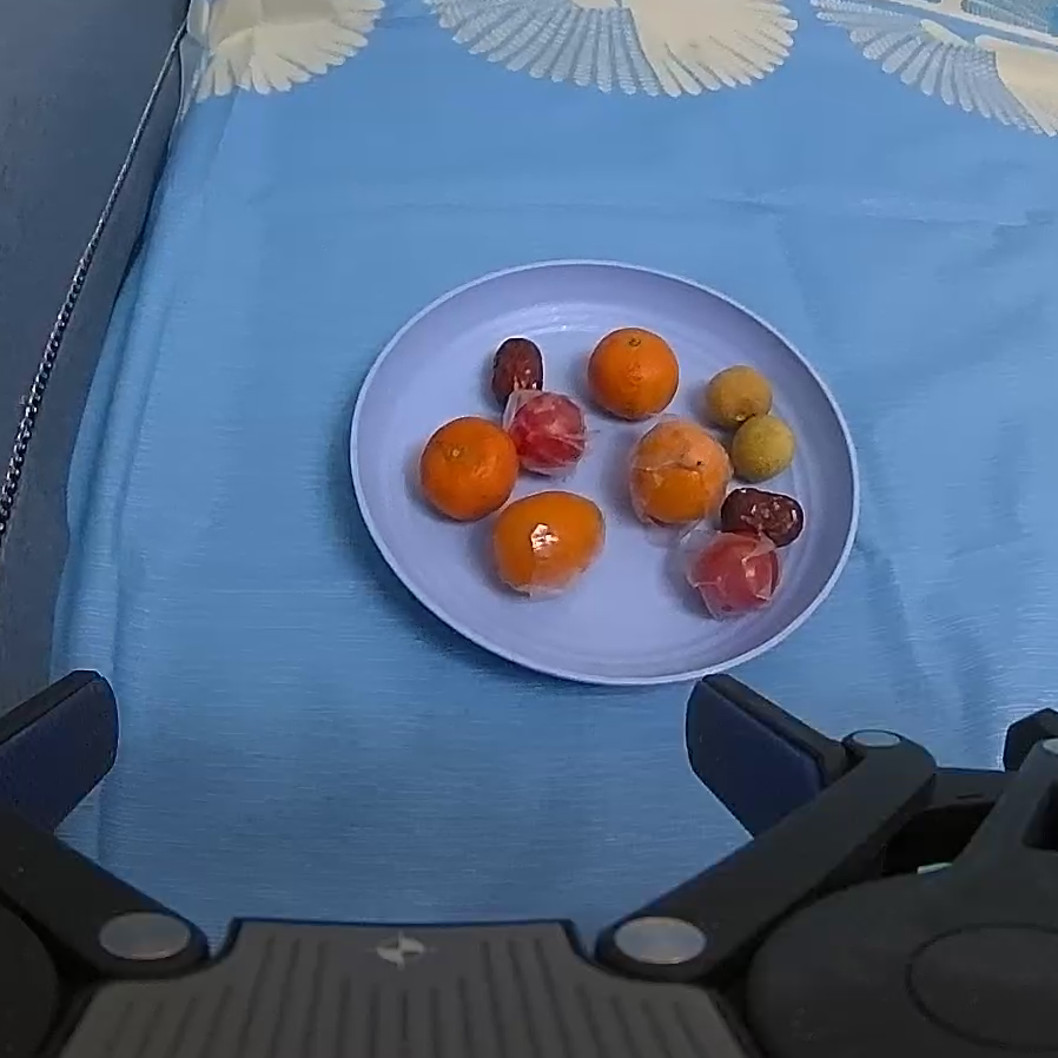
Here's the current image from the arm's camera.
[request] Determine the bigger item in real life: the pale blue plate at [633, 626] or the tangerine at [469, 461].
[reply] the pale blue plate
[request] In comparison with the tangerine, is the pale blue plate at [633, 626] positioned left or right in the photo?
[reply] right
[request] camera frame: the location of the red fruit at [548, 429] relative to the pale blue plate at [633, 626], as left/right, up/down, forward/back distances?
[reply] left 2.9 cm, up 7.2 cm and forward 2.1 cm
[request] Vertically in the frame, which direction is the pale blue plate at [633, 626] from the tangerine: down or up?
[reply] down
